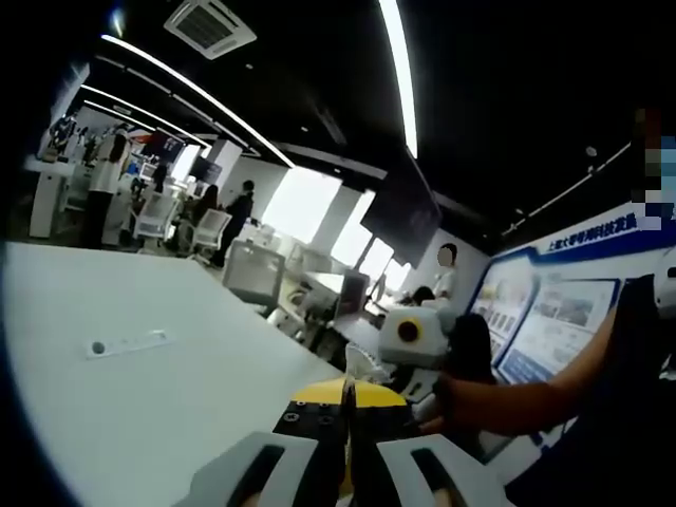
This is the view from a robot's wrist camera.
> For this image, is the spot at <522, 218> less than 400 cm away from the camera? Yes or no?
Yes.
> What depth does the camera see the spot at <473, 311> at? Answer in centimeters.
351.1 cm.
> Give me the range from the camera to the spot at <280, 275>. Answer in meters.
1.588 m.
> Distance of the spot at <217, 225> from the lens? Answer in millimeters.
2554 mm.
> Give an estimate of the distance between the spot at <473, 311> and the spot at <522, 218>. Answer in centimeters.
183.0 cm.
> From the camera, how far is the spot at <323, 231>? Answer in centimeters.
497.2 cm.
